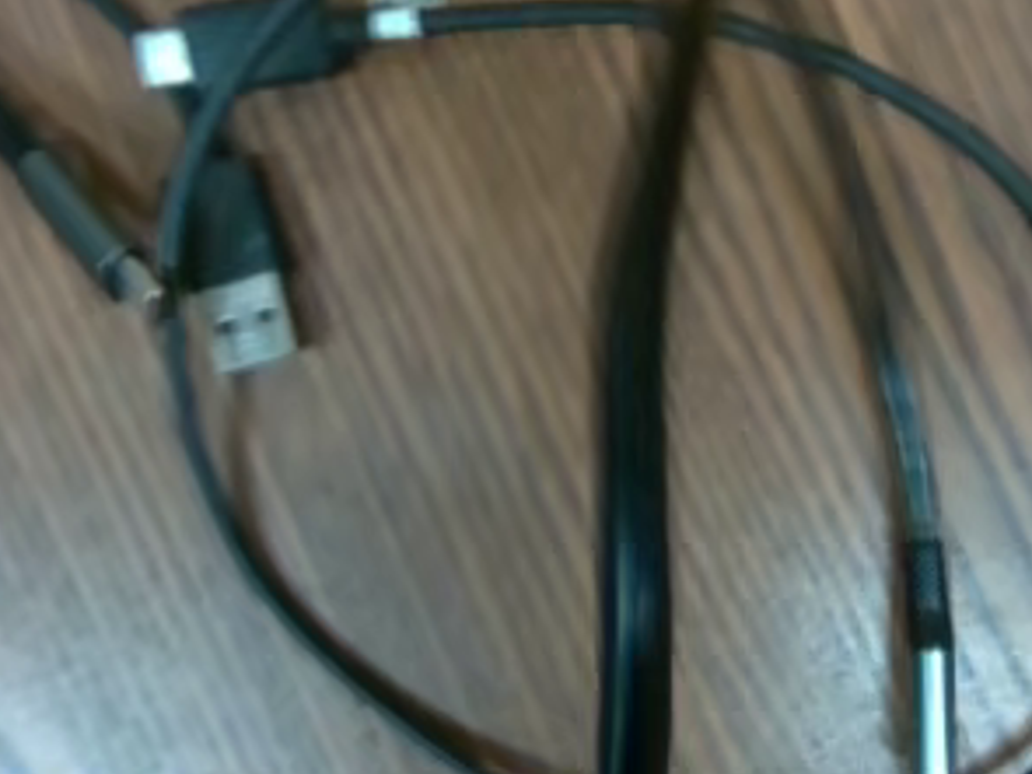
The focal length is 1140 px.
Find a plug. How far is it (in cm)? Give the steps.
Pixel: (232, 267)
Endpoints: (215, 152), (249, 370)
Apparent size = sqrt((249 - 215)^2 + (370 - 152)^2) = 221 px
True size: about 3.2 cm
Depth = focal length * true size / apparent size = 1140 * 3.2 / 221 = 16.5 cm
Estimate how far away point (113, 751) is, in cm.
17.9
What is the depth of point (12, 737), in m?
0.18
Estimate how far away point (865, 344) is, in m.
0.17
